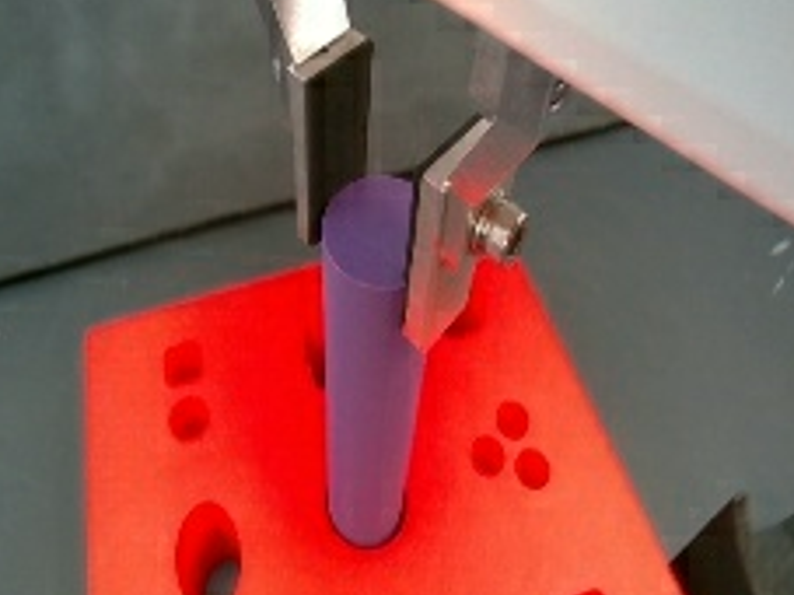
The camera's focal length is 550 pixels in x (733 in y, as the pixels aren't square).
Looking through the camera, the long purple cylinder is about 16 centimetres away.
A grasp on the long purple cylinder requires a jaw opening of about 3 centimetres.
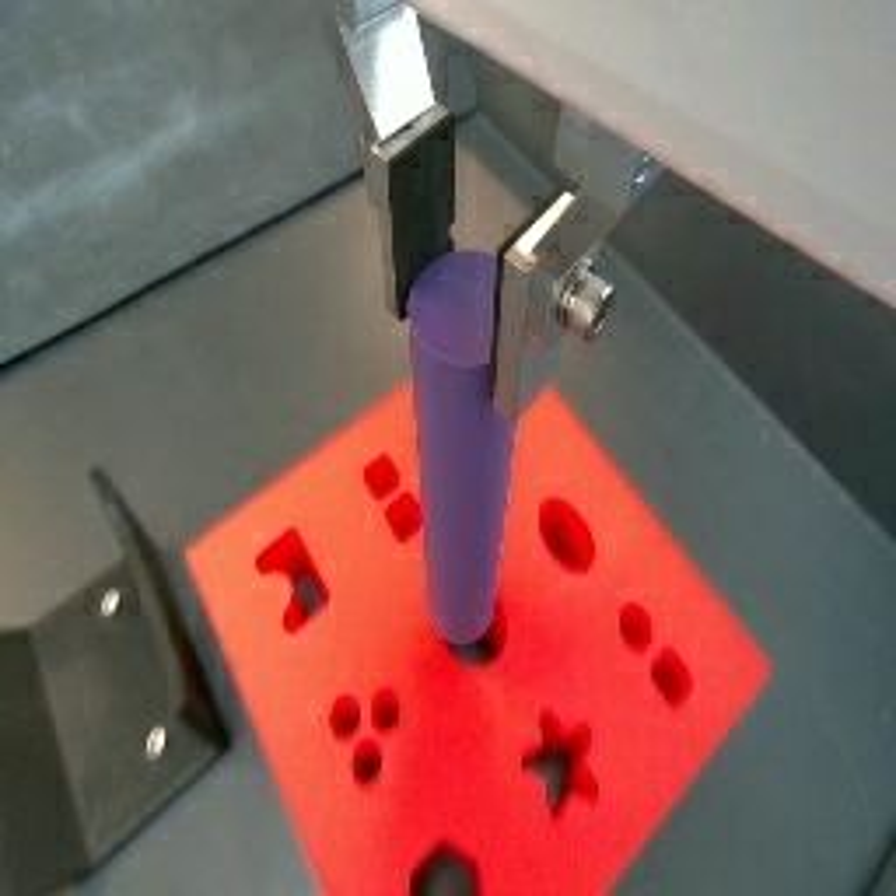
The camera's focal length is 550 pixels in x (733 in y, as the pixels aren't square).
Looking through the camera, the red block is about 29 centimetres away.
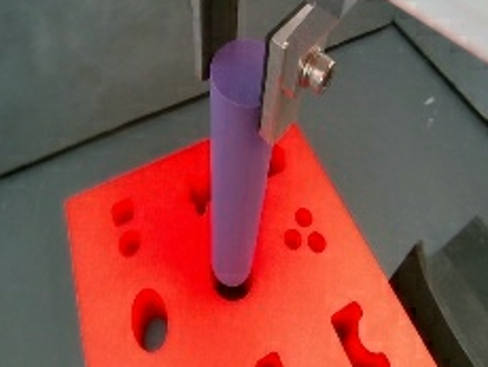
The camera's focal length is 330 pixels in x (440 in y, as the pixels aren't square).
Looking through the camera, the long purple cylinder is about 16 centimetres away.
